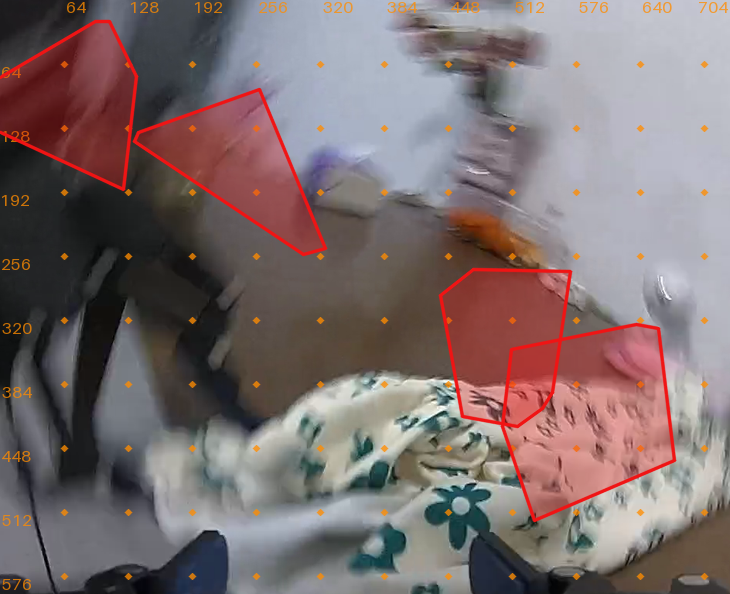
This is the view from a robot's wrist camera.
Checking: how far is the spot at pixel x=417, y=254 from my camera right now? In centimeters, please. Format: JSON {"answer_cm": 76.1}
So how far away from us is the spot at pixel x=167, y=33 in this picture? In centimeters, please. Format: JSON {"answer_cm": 288.6}
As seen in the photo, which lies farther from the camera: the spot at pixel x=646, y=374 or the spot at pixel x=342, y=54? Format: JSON {"answer": "spot at pixel x=342, y=54"}
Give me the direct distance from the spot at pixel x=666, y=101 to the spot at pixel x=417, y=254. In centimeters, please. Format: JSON {"answer_cm": 55.5}
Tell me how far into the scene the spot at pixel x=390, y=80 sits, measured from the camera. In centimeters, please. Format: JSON {"answer_cm": 161.6}
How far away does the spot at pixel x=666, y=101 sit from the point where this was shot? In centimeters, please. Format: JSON {"answer_cm": 87.2}
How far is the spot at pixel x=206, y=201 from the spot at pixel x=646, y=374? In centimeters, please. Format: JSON {"answer_cm": 56.4}
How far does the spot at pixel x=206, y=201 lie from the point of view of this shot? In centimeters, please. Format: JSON {"answer_cm": 70.0}
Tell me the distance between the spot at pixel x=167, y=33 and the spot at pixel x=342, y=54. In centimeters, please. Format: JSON {"answer_cm": 158.8}
